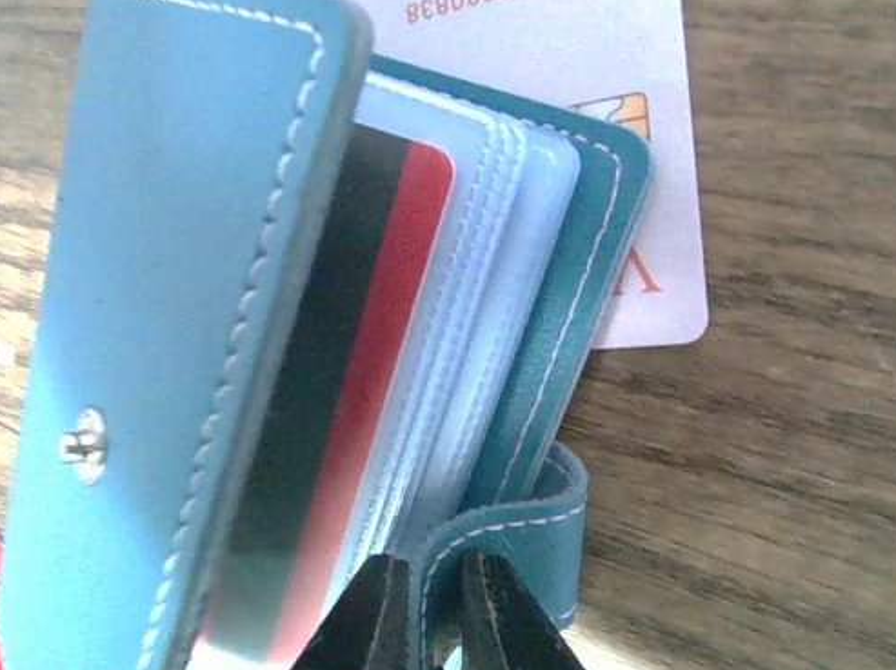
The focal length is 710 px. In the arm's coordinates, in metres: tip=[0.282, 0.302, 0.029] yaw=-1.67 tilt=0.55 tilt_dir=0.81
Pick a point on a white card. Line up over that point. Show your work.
White card: pixel (562, 15)
Spot straight below the gripper: (435, 597)
Gap right in the image ≈ 0.013 m
Gap up in the image ≈ 0.076 m
Image right, in the arm's axes = (cos(yaw), sin(yaw)) = (cos(-1.67), sin(-1.67)) = (-0.099, -0.995)
Image up, in the arm's axes = (-sin(yaw), cos(yaw)) = (0.995, -0.099)
Move = gap right × image right + gap up × image up = 0.013 × (-0.099, -0.995) + 0.076 × (0.995, -0.099) = (0.074, -0.020) m
Goal = tip + move = (0.282, 0.302) + (0.074, -0.020) = (0.356, 0.282) m
Length of the move = √(0.074² + (-0.020)²) = 0.077 m
Already lined up (within 0.02 m)? 0.077 ≥ 0.02, so no
